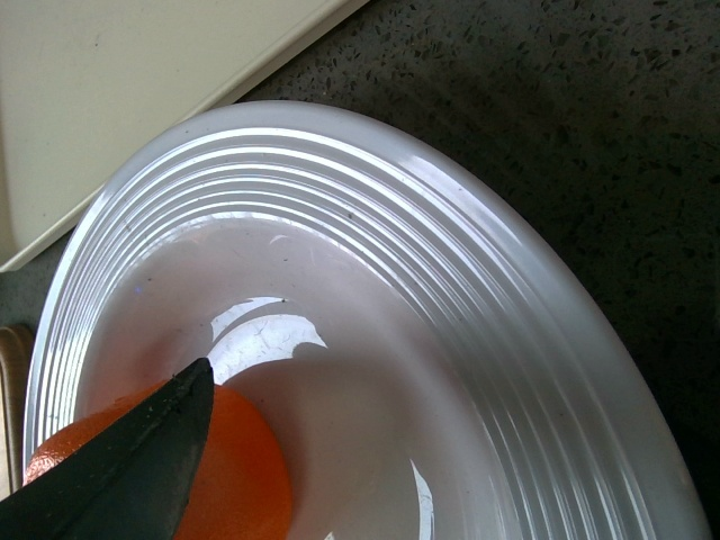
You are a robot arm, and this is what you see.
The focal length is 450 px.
nearest fingertip candidate the plate at <448, 393> vs the orange at <241, 501>	The plate.
the cutting board at <101, 73> alignment move from the gripper axis	12.5 centimetres to the left and 4.8 centimetres up.
the cutting board at <101, 73> forward separation from the jaw tips along the gripper's axis	14.2 centimetres.
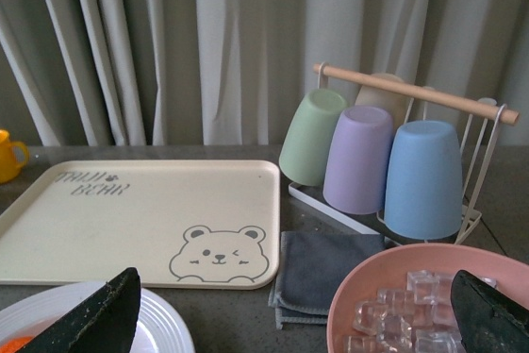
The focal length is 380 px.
the cup rack at <484, 109> forward separation from the jaw tips along the gripper's axis	28.2 centimetres.
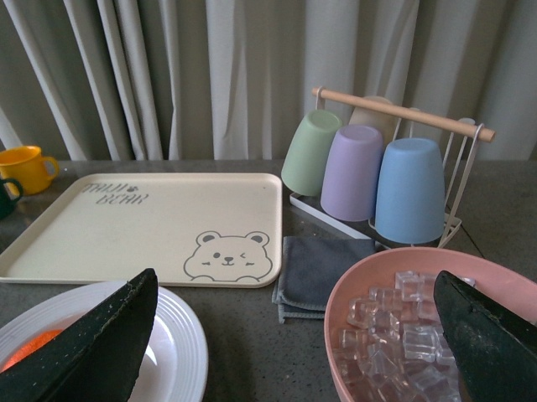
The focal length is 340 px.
the cup rack at <474, 133> forward separation from the jaw tips along the gripper's axis	26.8 centimetres.
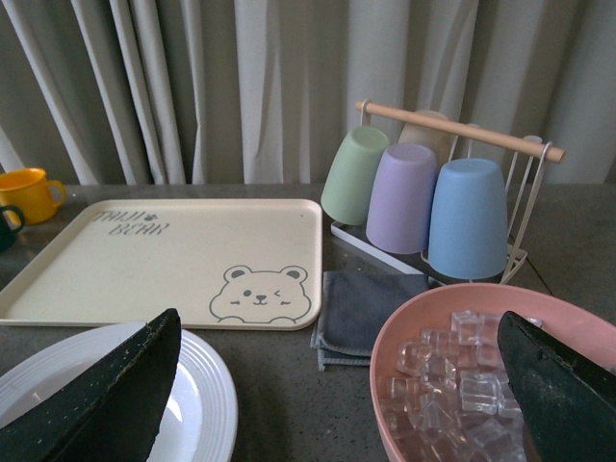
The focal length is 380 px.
the plate at <199, 418> forward separation from the jaw tips along the gripper's axis	11.1 centimetres.
